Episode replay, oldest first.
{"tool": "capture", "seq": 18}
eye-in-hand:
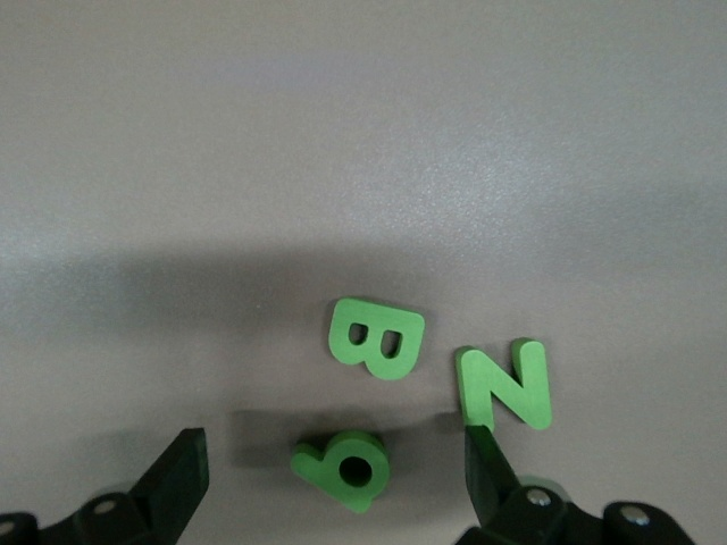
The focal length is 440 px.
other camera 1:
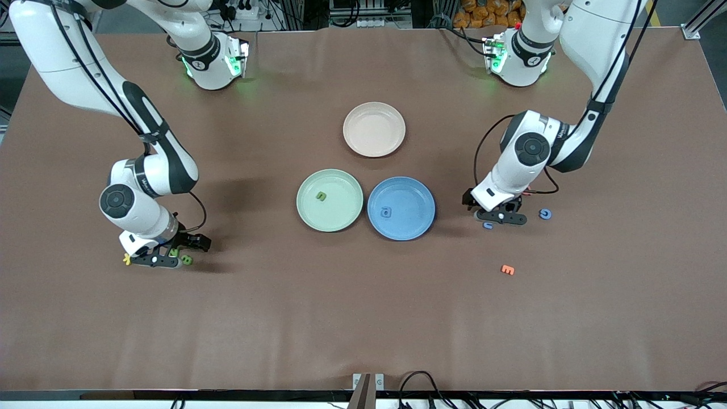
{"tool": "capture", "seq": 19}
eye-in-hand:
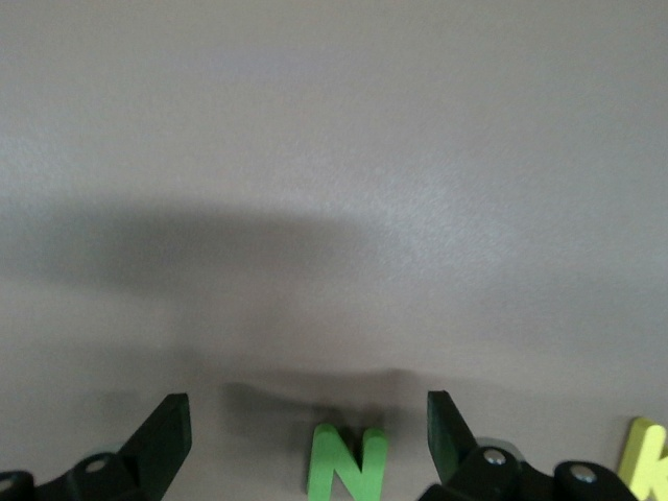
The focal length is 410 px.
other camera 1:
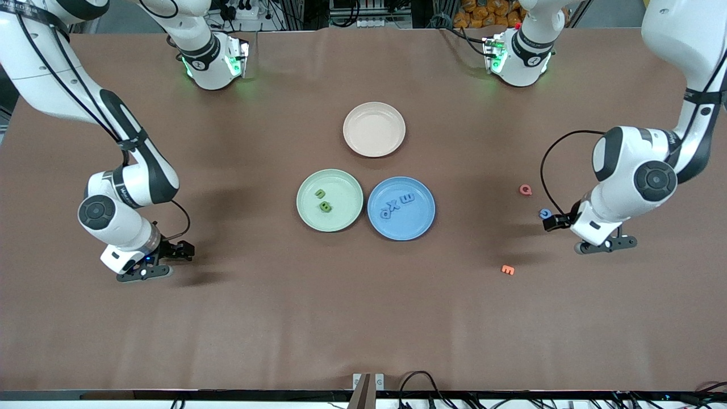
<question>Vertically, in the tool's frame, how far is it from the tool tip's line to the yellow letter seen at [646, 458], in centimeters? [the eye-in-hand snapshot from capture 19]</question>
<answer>Roughly 2.7 centimetres down.</answer>
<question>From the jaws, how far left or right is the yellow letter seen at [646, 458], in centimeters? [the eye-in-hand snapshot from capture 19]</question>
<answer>I'd say 14.1 centimetres to the right.</answer>
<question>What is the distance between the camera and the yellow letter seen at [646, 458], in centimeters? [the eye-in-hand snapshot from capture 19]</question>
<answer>I'd estimate 16.8 centimetres.</answer>
